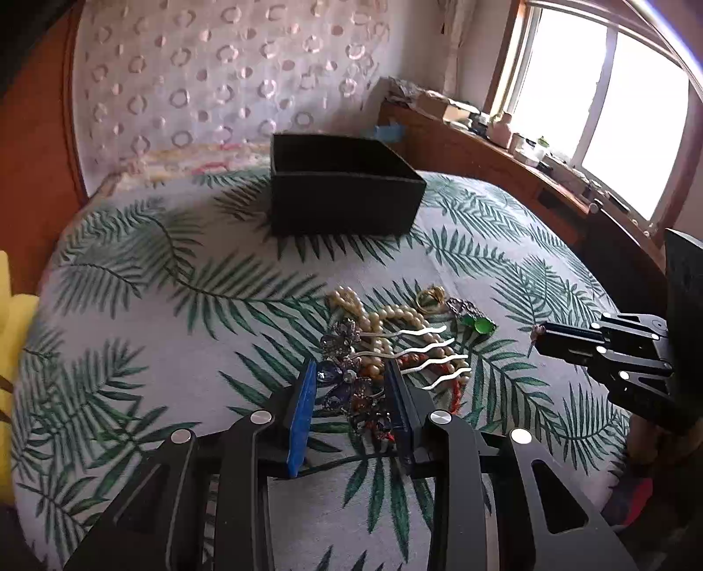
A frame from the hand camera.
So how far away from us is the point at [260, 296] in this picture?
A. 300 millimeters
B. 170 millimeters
B. 170 millimeters

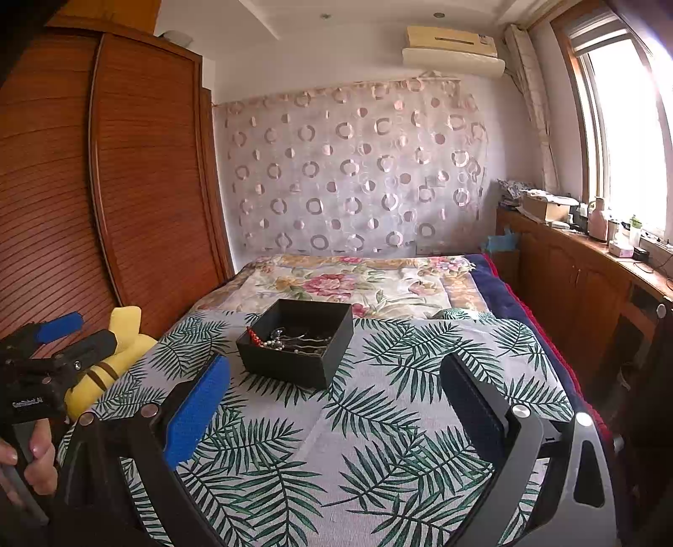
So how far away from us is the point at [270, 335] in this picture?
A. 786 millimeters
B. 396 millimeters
B. 396 millimeters

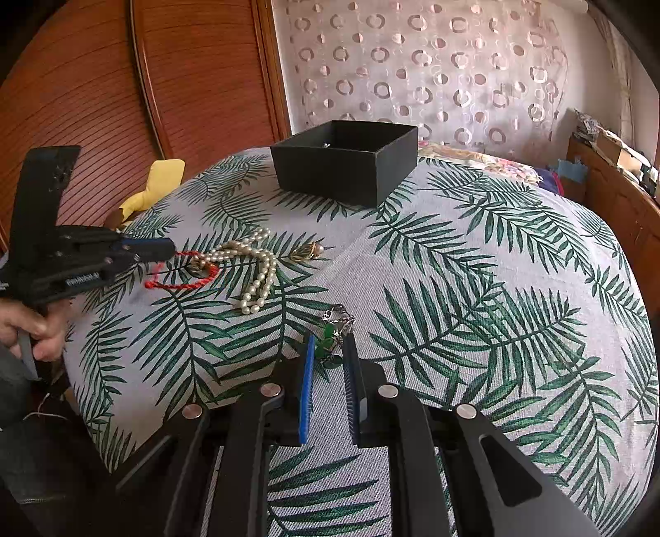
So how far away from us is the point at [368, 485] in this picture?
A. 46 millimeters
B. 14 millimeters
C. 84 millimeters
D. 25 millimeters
C. 84 millimeters

